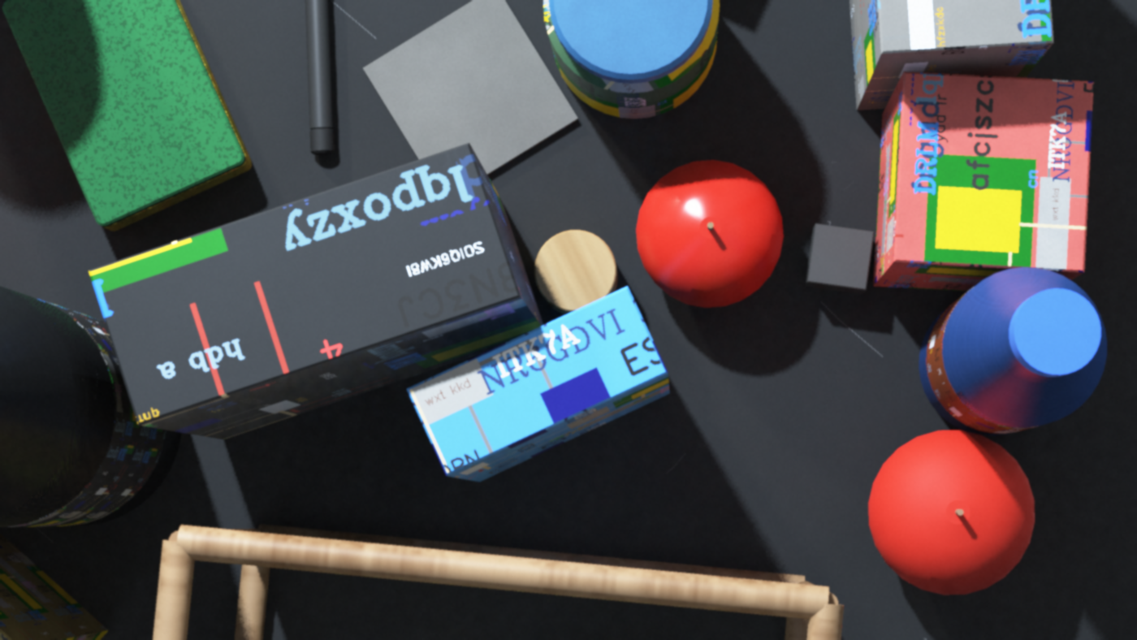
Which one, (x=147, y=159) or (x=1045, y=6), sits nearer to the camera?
(x=1045, y=6)

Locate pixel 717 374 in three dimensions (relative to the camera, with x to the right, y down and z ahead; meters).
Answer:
(0.063, 0.023, 1.297)

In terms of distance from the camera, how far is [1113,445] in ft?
4.231

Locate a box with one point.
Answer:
(542, 388)

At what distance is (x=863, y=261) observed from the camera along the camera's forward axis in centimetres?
127.4

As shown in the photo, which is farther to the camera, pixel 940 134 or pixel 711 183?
pixel 711 183

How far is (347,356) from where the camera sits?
1101 millimetres

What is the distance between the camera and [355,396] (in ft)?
4.273

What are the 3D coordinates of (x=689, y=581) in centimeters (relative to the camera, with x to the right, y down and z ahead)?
(4.3, 9.2, 107.5)

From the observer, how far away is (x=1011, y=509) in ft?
4.047

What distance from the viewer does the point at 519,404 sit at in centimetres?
111.3

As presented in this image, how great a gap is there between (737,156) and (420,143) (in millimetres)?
135

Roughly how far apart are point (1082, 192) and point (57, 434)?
398mm

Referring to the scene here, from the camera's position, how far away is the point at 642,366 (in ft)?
3.648

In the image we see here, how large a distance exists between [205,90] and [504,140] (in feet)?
0.420

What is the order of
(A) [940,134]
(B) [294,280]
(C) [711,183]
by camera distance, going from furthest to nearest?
1. (C) [711,183]
2. (A) [940,134]
3. (B) [294,280]

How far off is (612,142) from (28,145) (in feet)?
0.821

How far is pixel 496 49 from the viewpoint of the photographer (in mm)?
1306
